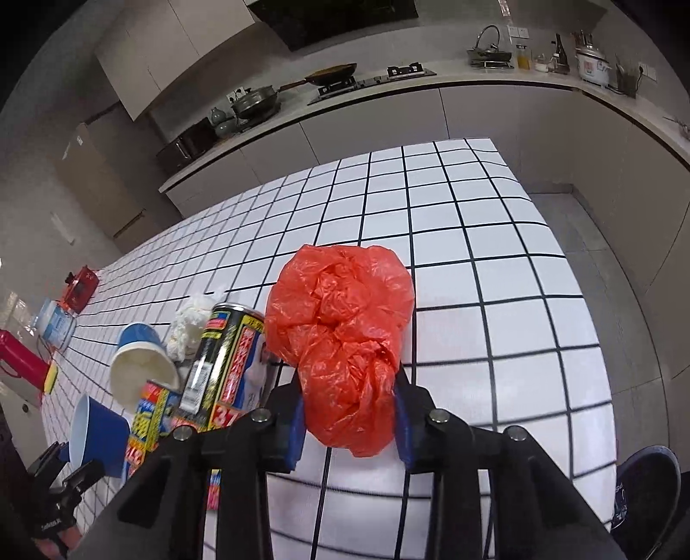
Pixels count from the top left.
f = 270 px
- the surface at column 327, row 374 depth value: 0.08 meters.
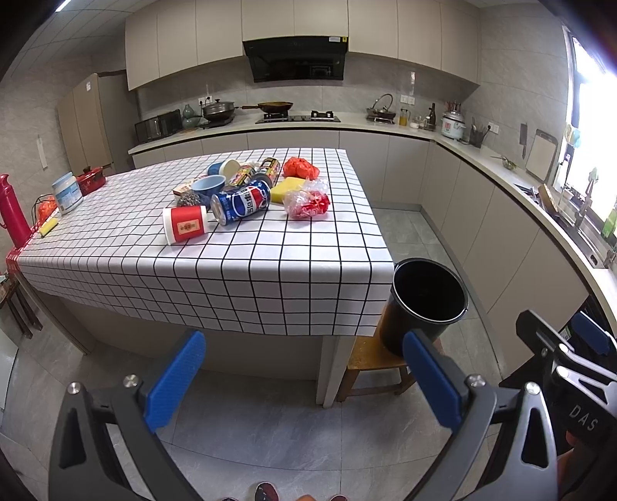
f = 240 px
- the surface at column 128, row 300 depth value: 0.44 meters.
